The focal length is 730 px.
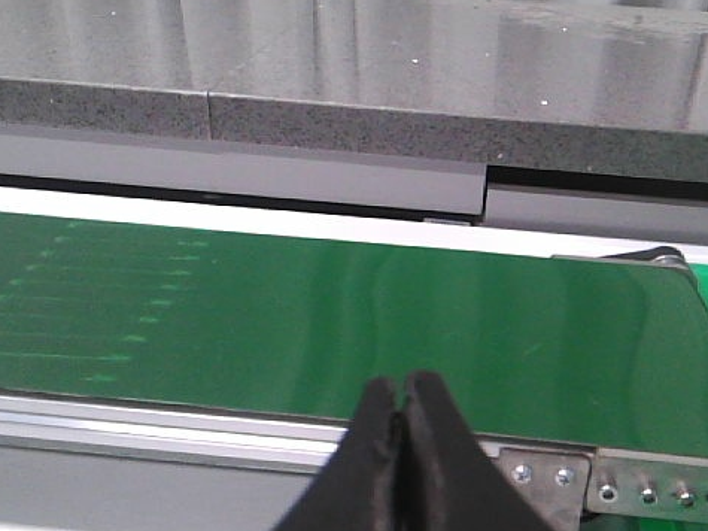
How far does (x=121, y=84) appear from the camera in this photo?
585 millimetres

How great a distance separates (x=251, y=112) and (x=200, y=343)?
0.955ft

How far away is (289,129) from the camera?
22.72 inches

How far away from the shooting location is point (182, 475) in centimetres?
34.8

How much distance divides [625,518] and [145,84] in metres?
0.471

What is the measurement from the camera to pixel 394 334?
1.104ft

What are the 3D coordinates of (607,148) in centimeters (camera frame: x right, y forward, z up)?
(19.3, 54.8, 8.9)

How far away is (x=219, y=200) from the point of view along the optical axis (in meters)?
0.629

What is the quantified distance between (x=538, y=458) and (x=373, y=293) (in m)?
0.124

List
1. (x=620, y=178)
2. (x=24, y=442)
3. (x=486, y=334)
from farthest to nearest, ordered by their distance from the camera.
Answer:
1. (x=620, y=178)
2. (x=486, y=334)
3. (x=24, y=442)

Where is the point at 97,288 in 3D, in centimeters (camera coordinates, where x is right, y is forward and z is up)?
(-12.4, 36.6, -1.1)

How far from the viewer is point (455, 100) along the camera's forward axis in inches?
23.16

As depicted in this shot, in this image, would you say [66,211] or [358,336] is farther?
[66,211]

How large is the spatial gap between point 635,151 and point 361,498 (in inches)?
20.61

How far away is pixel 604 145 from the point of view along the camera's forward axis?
0.547 meters

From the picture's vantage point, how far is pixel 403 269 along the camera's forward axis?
0.390 m

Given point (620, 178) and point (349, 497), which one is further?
point (620, 178)

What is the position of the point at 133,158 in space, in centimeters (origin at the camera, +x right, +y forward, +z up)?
(-18.2, 61.9, 8.9)

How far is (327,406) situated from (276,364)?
0.115 feet

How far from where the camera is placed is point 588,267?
394 mm

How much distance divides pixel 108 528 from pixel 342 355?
125 millimetres

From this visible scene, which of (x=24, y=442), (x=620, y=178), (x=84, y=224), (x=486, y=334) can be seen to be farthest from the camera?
(x=620, y=178)

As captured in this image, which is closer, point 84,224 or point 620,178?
point 84,224
